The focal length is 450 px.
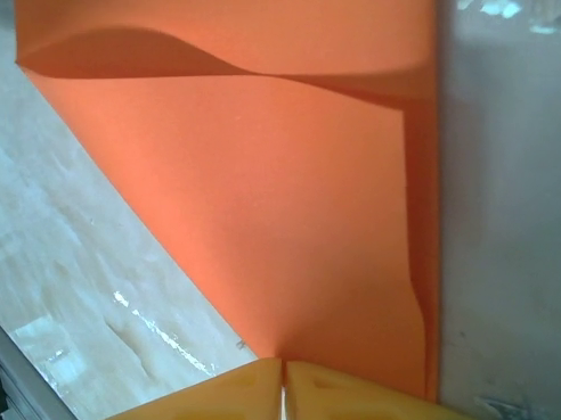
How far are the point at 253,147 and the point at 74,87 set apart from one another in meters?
0.055

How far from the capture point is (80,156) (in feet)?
0.402

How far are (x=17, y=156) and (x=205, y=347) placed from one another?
0.322ft

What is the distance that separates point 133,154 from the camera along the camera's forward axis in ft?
0.321

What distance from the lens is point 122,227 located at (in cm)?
11.9

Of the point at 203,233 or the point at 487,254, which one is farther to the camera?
the point at 203,233

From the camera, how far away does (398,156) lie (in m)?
0.059

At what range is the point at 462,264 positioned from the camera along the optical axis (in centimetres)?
5.9

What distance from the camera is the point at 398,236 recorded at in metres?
0.063

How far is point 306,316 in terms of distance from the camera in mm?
79

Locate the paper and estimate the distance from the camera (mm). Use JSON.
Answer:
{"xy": [265, 182], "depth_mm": 76}

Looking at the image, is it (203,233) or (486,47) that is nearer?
(486,47)

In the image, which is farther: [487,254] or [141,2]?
[141,2]

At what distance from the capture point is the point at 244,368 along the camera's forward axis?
8.3 centimetres

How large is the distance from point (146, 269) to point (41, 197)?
5.9 cm

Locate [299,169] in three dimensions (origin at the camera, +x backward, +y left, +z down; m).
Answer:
(-0.070, -0.003, -0.006)

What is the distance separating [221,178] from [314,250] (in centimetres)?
2.2

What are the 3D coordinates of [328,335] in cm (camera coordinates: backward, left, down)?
(-7.7, -0.8, 2.2)
